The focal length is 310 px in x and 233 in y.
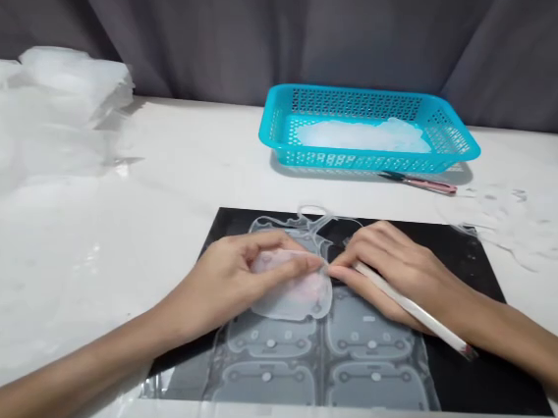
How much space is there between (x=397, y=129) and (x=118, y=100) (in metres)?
0.428

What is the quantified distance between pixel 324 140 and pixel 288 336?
0.324 m

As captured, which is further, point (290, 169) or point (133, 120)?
point (133, 120)

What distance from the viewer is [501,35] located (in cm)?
34.3

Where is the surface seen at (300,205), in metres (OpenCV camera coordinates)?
(0.026, -0.006, 0.370)

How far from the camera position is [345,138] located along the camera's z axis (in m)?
0.446

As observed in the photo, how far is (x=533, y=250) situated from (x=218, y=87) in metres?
0.533

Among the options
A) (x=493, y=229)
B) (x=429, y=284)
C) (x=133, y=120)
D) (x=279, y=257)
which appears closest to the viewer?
(x=429, y=284)

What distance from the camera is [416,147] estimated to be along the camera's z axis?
45.0 cm

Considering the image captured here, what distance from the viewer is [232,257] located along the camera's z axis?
10.10 inches

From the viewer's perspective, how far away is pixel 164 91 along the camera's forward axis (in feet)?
1.715

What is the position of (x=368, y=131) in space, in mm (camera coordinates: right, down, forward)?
(141, -161, 463)

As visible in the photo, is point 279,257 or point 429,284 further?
point 279,257

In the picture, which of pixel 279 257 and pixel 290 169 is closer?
pixel 279 257

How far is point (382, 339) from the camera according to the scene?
0.886ft

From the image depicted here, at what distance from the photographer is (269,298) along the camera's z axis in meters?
0.280

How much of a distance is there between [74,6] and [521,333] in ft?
2.110

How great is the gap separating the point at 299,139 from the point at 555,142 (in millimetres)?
457

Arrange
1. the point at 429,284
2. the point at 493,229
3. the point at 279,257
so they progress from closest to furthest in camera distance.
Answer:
the point at 429,284
the point at 279,257
the point at 493,229

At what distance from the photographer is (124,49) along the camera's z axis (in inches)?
17.01

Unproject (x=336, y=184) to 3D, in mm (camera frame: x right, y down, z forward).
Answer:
(75, -41, 396)

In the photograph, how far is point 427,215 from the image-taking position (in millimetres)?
363

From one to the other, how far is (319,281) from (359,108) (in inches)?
15.01
